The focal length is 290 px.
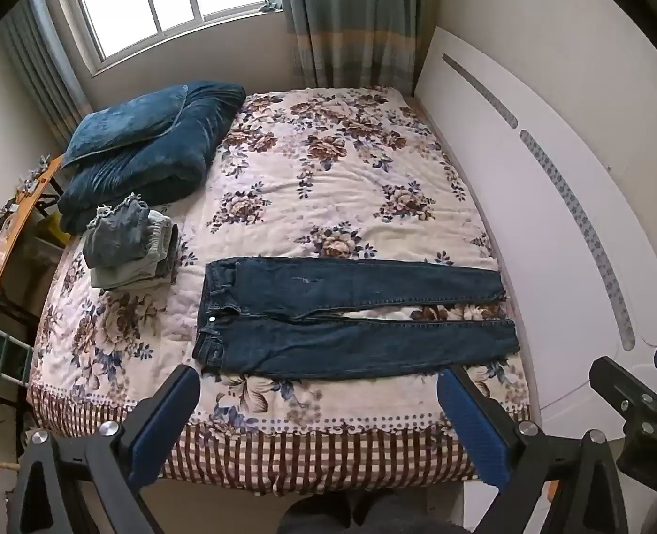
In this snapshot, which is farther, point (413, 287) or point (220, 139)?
point (220, 139)

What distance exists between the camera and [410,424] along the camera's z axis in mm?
508

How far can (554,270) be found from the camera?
0.536m

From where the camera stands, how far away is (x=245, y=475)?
45.5 cm

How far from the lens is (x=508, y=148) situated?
0.700 metres

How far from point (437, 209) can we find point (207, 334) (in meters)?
0.764

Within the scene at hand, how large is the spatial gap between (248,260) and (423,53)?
145.8 centimetres

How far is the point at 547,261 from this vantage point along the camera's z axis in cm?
56.1

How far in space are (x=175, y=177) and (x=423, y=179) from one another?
89.0 cm

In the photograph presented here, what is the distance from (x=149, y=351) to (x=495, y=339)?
2.969 feet

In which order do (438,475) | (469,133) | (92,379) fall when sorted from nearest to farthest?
(438,475)
(92,379)
(469,133)

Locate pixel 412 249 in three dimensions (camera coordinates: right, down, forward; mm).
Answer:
(237, -49, 771)

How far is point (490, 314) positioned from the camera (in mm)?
647

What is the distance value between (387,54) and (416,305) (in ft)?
4.608

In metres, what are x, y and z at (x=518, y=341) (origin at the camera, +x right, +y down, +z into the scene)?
(0.507, 0.195, 0.611)

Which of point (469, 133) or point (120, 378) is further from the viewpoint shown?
point (469, 133)

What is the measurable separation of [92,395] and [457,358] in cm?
100.9

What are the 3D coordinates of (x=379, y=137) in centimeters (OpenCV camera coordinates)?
(21.1, -52.6, 105.7)

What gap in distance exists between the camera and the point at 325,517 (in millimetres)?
426

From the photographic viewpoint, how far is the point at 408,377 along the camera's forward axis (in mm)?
574

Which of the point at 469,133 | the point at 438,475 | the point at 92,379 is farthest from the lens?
the point at 469,133

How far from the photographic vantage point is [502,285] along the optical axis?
68.0 centimetres
